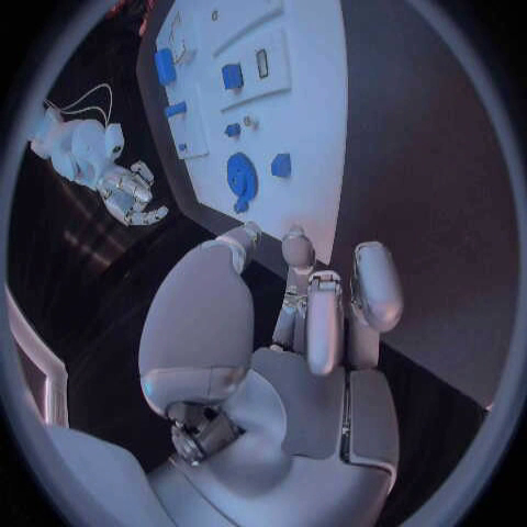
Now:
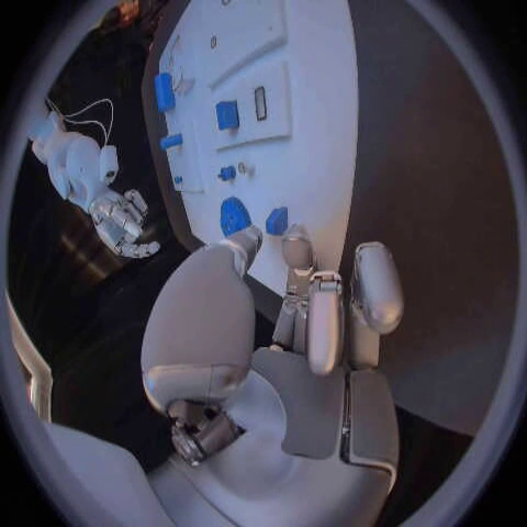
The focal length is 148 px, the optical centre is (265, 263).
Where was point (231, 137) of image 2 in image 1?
[235, 96]
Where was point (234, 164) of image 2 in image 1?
[239, 120]
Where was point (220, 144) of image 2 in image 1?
[224, 104]
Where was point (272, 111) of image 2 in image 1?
[273, 69]
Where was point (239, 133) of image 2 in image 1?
[243, 91]
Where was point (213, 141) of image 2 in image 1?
[218, 102]
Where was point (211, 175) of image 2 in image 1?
[216, 135]
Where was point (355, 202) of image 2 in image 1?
[350, 141]
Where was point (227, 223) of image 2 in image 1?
[234, 178]
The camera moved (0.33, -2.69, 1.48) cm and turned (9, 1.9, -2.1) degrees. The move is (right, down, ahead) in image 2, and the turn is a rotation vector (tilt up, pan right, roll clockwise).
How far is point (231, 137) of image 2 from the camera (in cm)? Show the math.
Match in image 1: (235, 96)
Lens distortion: too large to triangulate
Depth by eye ≈ 13.8 cm
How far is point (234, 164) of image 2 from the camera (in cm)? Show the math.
Match in image 1: (239, 120)
Lens distortion: too large to triangulate
Depth by eye ≈ 16.3 cm
